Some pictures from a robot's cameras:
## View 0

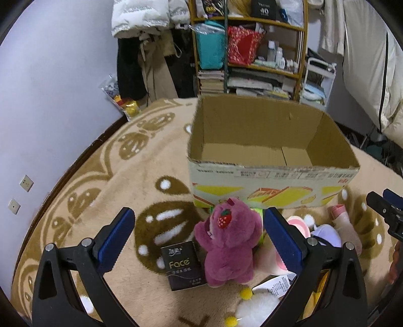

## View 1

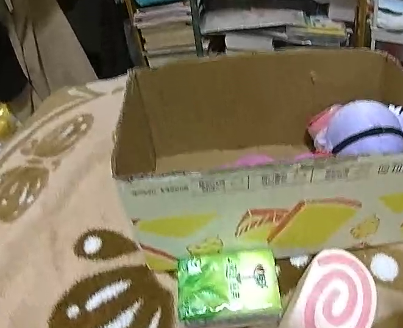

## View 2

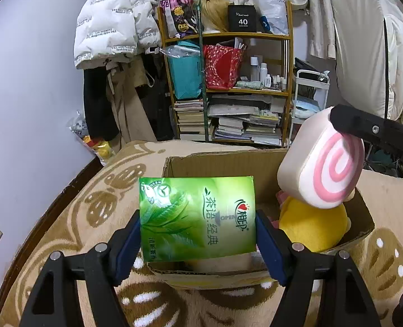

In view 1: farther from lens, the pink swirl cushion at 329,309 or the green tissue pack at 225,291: the green tissue pack
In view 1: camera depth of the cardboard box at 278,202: 248 millimetres
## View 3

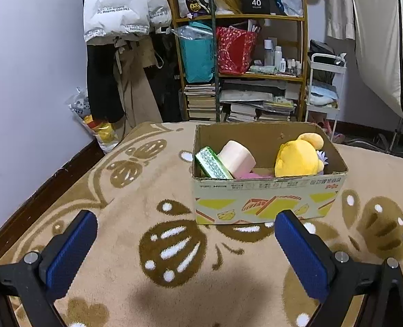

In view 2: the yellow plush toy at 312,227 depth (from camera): 133 millimetres
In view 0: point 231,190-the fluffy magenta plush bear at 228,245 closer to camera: the fluffy magenta plush bear at 228,245
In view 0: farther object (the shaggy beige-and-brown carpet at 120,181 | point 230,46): point 230,46
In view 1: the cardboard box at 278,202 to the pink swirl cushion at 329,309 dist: 78 millimetres
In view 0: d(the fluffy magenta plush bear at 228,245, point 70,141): 1163 millimetres
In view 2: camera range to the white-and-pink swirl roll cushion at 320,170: 83 millimetres
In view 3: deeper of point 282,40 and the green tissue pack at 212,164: point 282,40
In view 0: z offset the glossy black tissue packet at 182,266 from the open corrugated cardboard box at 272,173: 22 millimetres
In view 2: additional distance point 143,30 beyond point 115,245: 552 millimetres
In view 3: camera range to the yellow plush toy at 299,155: 287 millimetres
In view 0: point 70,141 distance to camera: 797 millimetres
